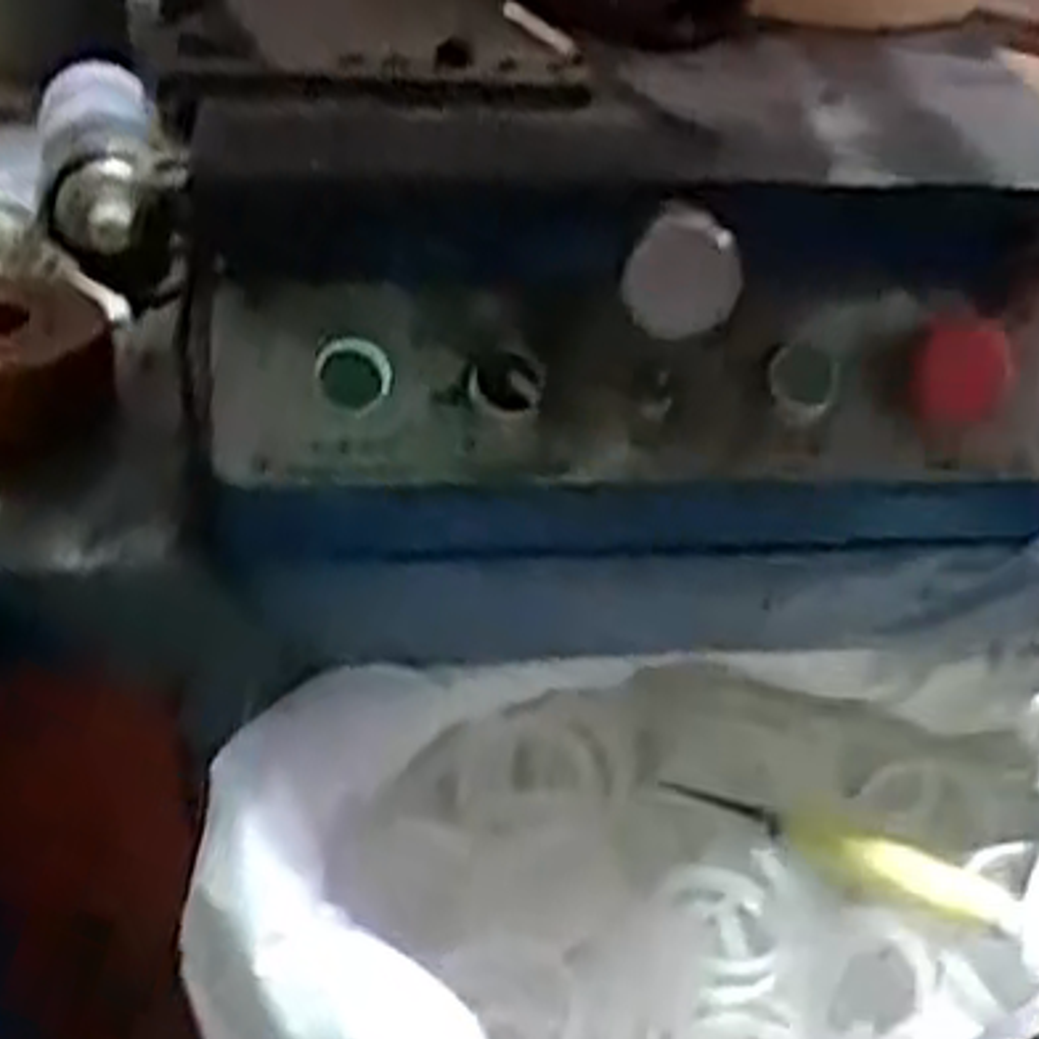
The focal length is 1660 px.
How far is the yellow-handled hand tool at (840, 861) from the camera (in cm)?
73.7
